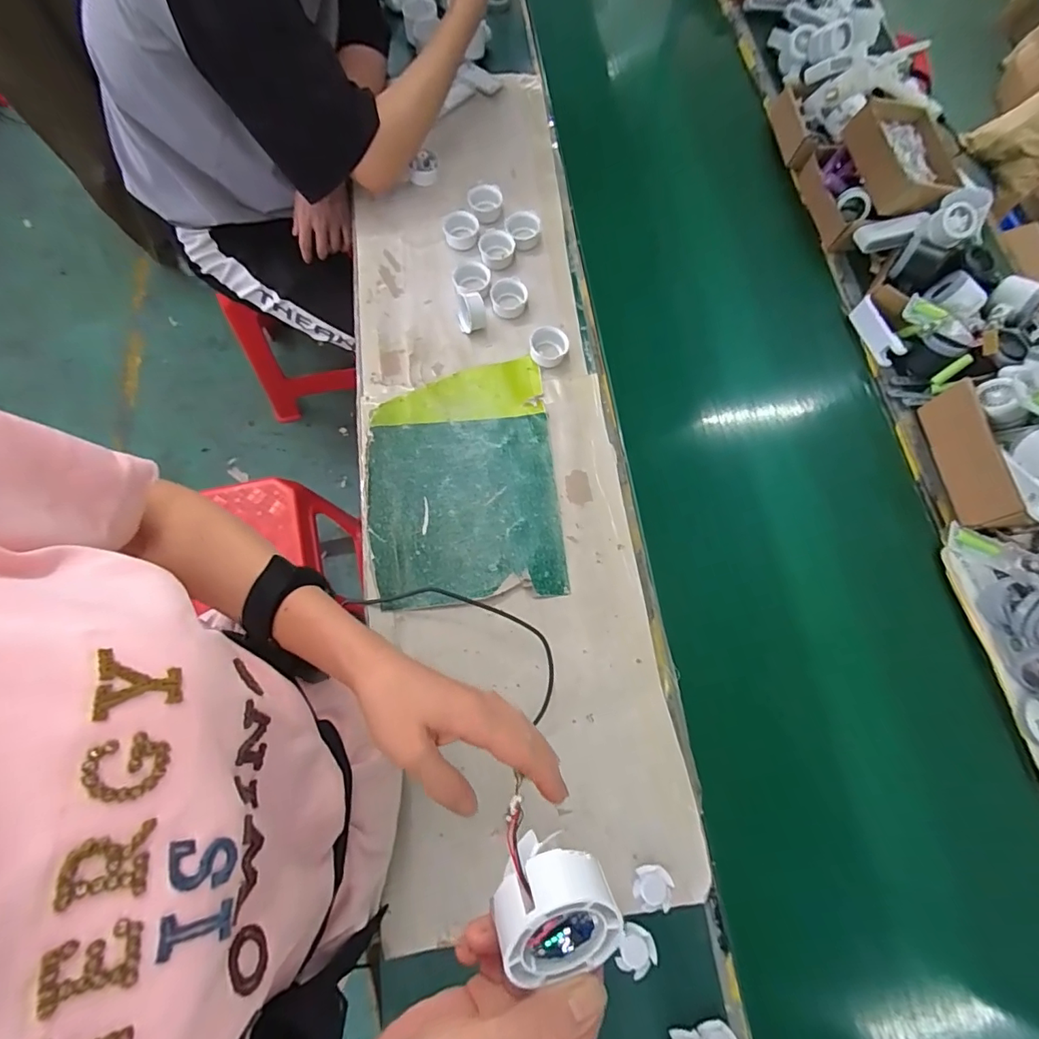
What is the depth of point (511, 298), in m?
0.72
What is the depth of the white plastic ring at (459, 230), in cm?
77.0
